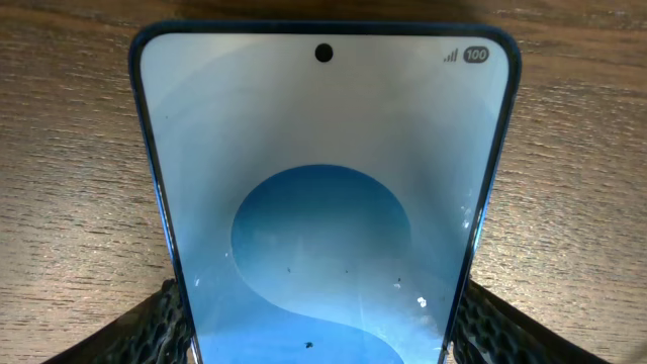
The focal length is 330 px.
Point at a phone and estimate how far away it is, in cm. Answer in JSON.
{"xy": [325, 125], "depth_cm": 6.5}
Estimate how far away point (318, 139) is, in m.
0.066
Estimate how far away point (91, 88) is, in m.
0.074
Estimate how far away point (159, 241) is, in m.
0.091
